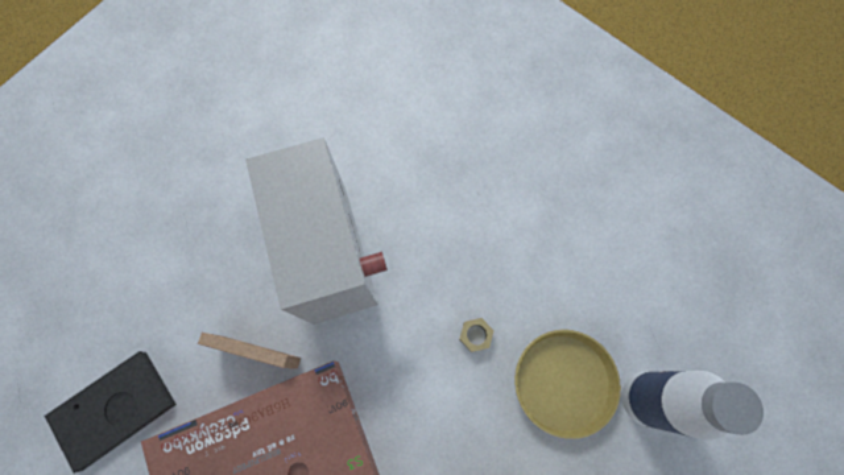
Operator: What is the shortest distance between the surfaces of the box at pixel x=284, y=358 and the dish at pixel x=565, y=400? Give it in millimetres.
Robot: 178 millimetres
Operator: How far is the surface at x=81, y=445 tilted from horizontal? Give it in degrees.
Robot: 0°
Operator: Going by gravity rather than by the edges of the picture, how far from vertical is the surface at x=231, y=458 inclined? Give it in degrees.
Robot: 90°
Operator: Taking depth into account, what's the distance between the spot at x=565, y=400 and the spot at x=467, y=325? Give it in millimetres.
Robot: 101 millimetres
